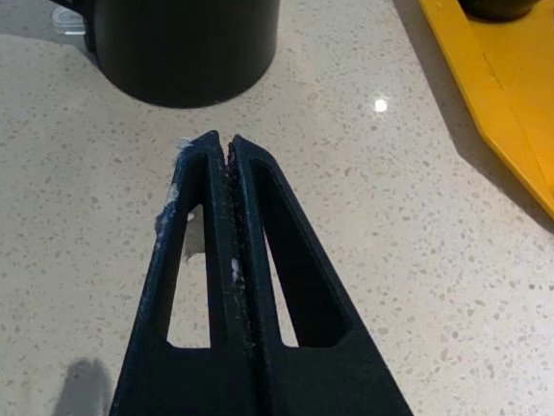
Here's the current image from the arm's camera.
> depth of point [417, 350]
Around 13.9 in.
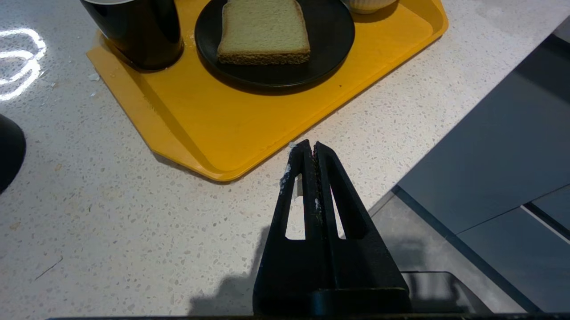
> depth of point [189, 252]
Around 10.0 in.
